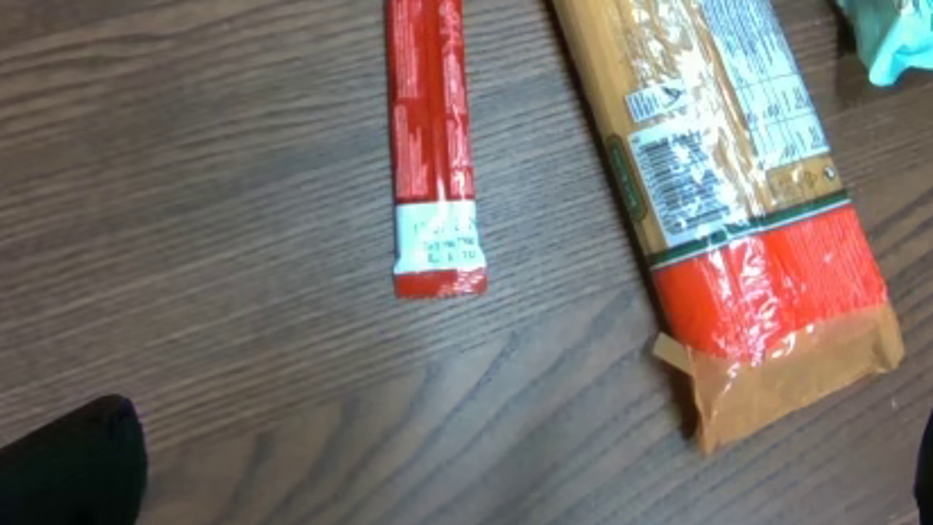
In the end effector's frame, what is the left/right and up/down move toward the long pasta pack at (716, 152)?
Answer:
Move 0.072 m to the right and 0.038 m down.
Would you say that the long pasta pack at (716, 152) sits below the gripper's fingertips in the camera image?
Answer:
No.
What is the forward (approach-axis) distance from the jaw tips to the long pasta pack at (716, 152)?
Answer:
Looks like 0.175 m.
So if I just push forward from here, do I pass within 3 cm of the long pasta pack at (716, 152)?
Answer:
No.
